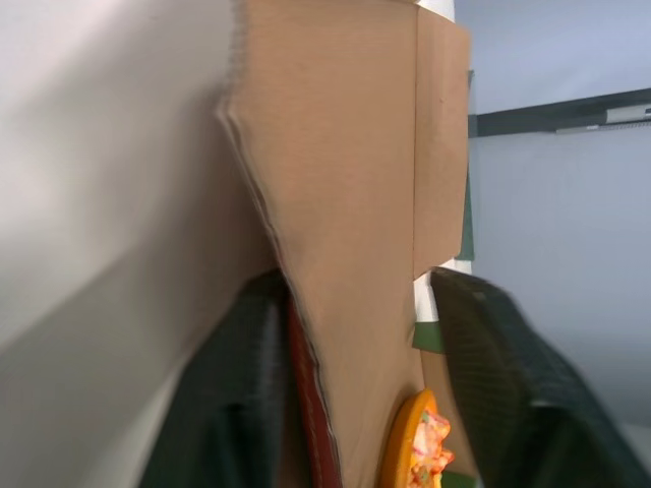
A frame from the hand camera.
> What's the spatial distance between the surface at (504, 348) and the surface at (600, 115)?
~0.857 m
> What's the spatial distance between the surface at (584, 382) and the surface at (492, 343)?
~0.014 m
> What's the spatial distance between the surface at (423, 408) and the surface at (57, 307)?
~0.219 m
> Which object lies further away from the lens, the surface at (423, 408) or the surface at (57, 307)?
The surface at (423, 408)
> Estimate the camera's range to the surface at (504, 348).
~0.066 m
